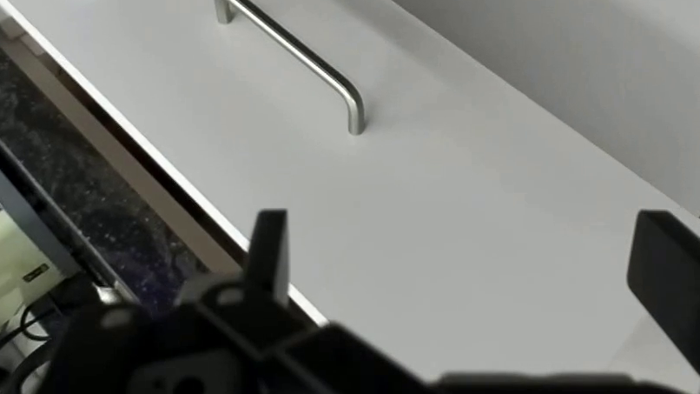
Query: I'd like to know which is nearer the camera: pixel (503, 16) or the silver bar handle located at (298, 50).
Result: The silver bar handle located at (298, 50)
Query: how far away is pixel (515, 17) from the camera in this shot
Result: 47.2 centimetres
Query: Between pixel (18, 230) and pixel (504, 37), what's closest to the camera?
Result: Pixel (504, 37)
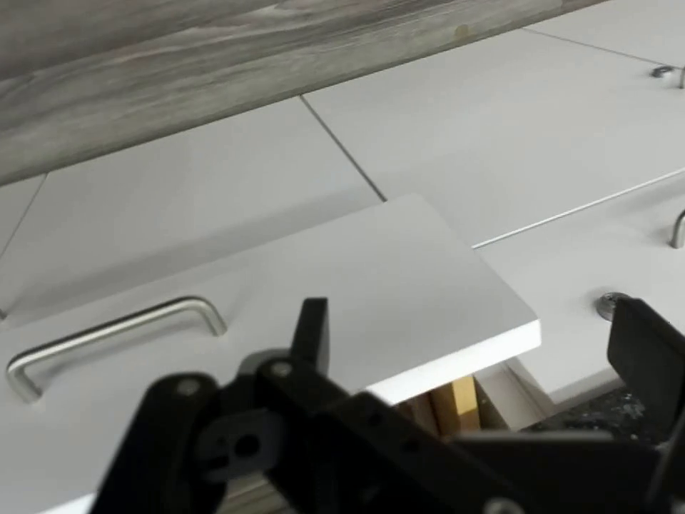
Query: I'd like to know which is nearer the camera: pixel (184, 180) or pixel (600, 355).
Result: Pixel (600, 355)
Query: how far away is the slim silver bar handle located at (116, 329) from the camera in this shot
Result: 29.2 centimetres
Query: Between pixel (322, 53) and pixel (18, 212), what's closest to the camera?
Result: Pixel (18, 212)
